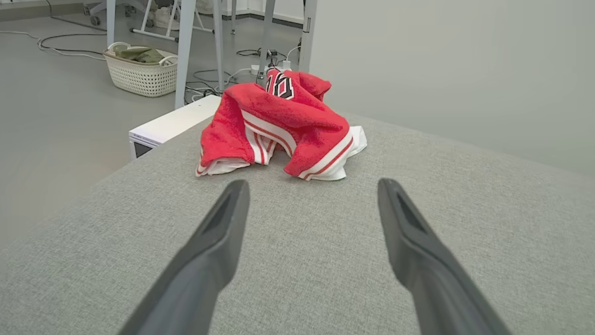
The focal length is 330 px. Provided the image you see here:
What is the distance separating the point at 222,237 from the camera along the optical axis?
0.264ft

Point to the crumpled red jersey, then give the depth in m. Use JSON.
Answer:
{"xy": [282, 122], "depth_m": 0.340}

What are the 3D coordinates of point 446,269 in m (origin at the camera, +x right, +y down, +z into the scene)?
(0.032, 0.022, 0.070)

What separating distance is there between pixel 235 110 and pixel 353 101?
487mm

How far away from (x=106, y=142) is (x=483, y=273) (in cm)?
113.0

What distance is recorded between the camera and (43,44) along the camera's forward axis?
1876 millimetres

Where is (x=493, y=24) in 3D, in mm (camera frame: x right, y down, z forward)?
(368, -270, 596)

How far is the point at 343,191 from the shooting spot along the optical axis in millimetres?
341

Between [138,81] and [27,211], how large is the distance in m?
0.709

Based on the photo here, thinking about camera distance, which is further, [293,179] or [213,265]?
[293,179]

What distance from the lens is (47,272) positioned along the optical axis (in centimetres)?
24.9

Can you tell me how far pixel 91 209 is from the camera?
30.6cm

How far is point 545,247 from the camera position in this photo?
294mm

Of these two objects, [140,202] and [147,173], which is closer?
[140,202]

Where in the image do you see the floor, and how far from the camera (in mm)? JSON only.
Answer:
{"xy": [10, 139], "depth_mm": 1017}

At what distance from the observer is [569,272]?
272 millimetres

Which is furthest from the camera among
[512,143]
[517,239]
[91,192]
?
[512,143]

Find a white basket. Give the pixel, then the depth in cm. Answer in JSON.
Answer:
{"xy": [143, 73], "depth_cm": 128.1}

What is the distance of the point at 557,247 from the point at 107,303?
388mm

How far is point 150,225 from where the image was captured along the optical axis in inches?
11.30
